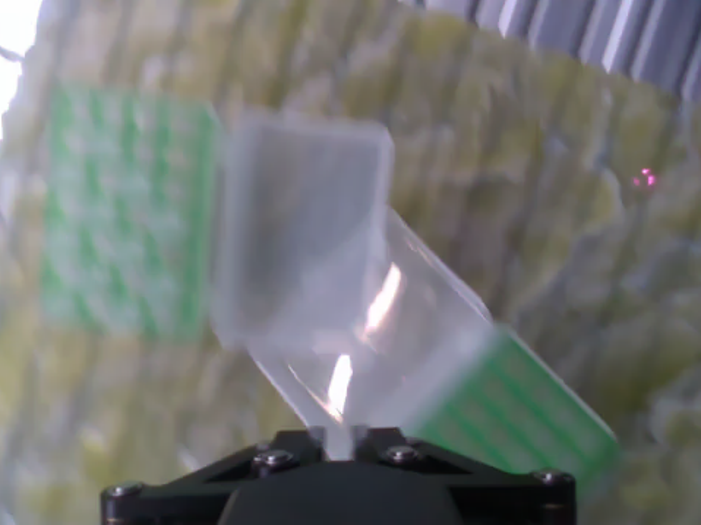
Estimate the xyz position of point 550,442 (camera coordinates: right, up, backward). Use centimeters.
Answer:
(11.1, -10.0, -36.9)

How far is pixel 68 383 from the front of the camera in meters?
0.509

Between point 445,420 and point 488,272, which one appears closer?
point 445,420

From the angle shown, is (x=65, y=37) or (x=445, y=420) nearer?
(x=445, y=420)

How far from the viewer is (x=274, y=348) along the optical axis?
1.391 ft

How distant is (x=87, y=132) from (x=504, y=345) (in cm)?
25.6

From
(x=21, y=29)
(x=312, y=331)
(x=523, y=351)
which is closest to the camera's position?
(x=523, y=351)

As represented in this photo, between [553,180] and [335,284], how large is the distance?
192 millimetres

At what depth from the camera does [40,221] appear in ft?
1.630

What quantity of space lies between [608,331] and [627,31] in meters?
0.222

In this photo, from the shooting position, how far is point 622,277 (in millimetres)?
498

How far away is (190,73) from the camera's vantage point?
486 mm

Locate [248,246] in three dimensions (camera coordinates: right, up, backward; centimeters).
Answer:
(-6.5, 1.0, -42.1)

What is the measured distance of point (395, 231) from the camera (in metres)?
0.482

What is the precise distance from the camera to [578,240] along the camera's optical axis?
1.626ft

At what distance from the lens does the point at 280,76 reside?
48.5 cm

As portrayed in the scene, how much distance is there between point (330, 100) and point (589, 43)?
0.194 metres

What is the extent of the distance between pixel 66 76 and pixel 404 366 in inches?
12.93

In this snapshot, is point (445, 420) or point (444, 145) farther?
point (444, 145)

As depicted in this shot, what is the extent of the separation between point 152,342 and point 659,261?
1.269 ft

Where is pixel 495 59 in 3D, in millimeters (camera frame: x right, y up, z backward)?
(106, 149, -483)

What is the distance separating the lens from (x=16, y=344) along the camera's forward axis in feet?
1.661

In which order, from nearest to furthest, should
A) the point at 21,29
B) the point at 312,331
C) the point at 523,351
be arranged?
the point at 523,351 → the point at 312,331 → the point at 21,29
